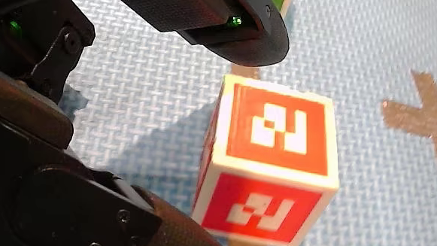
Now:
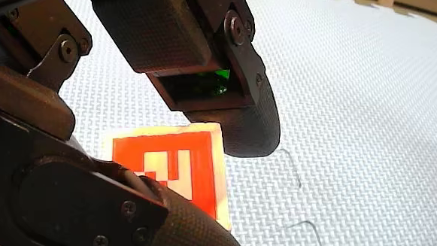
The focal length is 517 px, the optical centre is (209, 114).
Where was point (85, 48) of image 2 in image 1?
on the gripper
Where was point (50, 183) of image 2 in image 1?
on the gripper
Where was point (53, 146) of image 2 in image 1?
on the gripper
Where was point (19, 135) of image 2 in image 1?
on the gripper
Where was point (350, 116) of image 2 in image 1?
out of view
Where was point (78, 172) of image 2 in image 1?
on the gripper
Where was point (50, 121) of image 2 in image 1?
on the gripper
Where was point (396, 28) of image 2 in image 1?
out of view
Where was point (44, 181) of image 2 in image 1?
on the gripper
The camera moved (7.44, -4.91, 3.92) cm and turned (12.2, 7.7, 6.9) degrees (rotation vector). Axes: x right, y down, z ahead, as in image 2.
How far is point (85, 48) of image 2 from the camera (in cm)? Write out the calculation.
Same point in image 1: it moves with the camera, so can't triangulate
Depth: about 13.4 cm
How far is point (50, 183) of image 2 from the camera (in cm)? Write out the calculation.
Same point in image 1: it moves with the camera, so can't triangulate
Depth: about 8.0 cm
